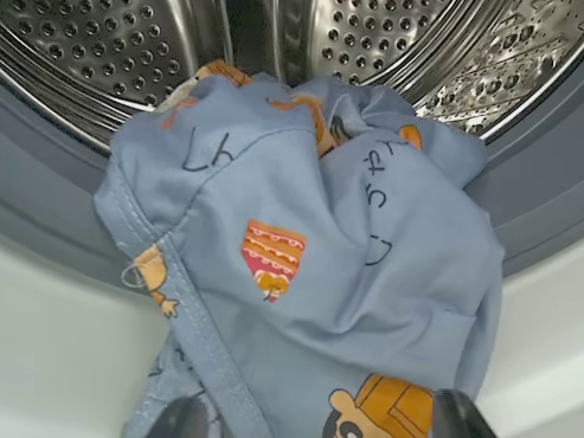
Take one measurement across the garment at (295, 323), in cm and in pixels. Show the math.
Real span: about 11.1 cm
Edges: (168, 338), (500, 299)
Span in pixels = sqrt((500 - 168)^2 + (338 - 299)^2) = 334 px
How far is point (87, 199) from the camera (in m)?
0.17
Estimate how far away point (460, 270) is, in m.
0.19
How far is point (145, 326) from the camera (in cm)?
20.4
